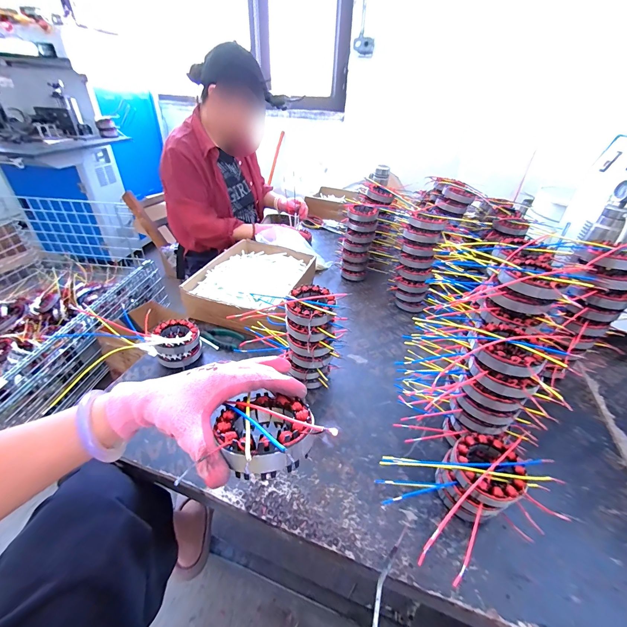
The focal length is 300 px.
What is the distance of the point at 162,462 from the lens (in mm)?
461

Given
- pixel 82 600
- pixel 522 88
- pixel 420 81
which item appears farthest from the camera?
pixel 420 81

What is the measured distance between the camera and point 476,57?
57.88 inches

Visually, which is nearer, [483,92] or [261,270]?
[261,270]

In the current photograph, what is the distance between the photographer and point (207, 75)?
0.842 m

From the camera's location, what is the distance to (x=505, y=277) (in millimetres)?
438

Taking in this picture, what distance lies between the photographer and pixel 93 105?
4.929 feet

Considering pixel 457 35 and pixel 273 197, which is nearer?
pixel 273 197

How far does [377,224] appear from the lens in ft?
2.808

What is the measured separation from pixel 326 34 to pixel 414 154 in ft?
2.506

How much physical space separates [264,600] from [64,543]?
629 millimetres

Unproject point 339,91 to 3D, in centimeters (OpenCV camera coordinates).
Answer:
(15.1, -127.6, 170.5)

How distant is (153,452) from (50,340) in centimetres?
75.1

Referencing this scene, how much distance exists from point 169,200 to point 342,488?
103.0 centimetres

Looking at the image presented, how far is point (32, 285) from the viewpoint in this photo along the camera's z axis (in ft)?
4.622

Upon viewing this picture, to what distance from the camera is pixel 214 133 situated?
3.156 feet

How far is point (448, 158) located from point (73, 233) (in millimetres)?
1929

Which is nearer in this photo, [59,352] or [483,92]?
[59,352]

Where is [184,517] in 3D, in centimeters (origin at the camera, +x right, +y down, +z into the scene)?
(-28.5, 44.9, 65.4)

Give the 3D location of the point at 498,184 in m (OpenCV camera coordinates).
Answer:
(0.942, -0.655, 1.507)

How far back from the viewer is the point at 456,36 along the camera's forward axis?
1460 mm

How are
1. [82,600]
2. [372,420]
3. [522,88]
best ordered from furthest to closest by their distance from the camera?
[522,88] → [372,420] → [82,600]

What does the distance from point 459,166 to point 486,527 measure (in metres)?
1.754
